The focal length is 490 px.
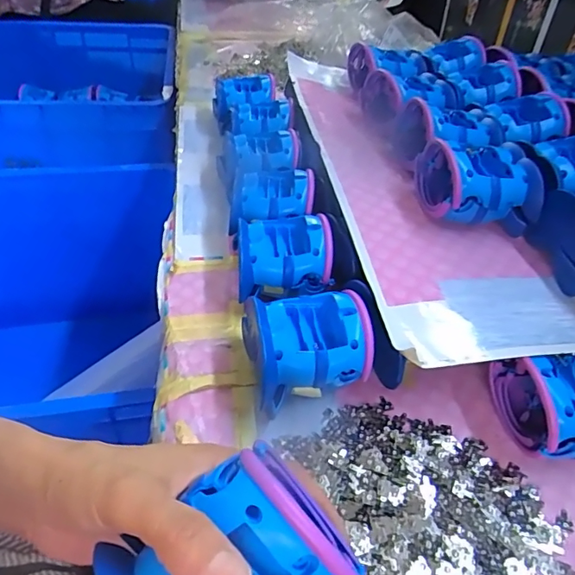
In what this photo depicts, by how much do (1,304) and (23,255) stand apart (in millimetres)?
117

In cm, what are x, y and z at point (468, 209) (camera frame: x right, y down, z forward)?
(15.9, -6.9, 42.8)

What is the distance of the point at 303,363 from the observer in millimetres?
351

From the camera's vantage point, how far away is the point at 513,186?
0.427 m

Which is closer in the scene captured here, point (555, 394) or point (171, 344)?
point (555, 394)

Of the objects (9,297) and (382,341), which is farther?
(9,297)

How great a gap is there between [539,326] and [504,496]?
0.127 metres

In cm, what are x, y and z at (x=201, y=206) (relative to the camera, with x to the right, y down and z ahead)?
(-10.3, -9.6, 58.1)

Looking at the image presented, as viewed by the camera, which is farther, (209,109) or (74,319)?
(74,319)

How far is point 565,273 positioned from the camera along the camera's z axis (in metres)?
0.398

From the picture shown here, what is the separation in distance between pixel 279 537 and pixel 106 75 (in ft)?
4.618

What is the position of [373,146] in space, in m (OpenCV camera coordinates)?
(0.102, -0.168, 0.580)

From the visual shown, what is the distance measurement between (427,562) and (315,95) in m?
0.586

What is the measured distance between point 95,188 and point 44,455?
68.4 cm

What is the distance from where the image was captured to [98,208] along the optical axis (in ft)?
2.806

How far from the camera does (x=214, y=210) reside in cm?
57.6

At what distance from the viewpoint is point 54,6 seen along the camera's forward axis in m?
1.282

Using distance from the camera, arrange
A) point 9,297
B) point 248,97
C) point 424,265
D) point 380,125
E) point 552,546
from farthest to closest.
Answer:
1. point 9,297
2. point 248,97
3. point 380,125
4. point 424,265
5. point 552,546

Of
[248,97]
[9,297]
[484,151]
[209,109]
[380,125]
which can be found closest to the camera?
[484,151]

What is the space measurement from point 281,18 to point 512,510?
1216 millimetres

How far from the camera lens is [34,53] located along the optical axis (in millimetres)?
1322

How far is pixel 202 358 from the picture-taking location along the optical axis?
408 millimetres

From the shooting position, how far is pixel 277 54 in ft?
3.270
